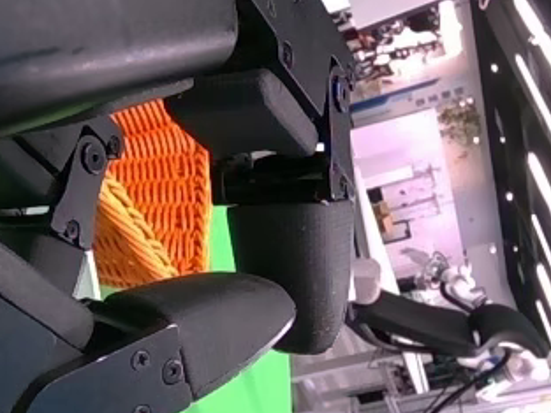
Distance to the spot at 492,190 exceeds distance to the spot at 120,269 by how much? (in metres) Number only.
5.42

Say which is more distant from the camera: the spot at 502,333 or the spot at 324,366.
spot at 324,366

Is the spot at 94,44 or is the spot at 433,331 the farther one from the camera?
spot at 433,331

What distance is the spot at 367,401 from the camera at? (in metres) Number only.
3.03

